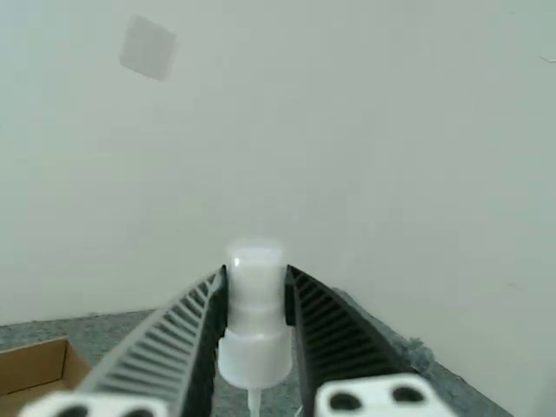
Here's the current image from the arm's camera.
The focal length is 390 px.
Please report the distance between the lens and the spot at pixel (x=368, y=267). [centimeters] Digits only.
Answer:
88.5
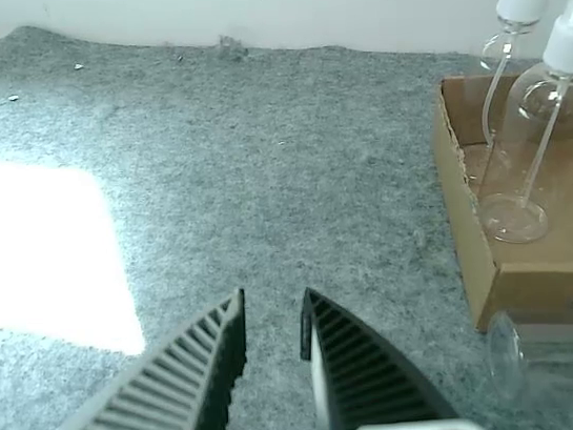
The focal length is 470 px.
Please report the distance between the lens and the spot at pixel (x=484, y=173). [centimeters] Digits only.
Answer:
31.5
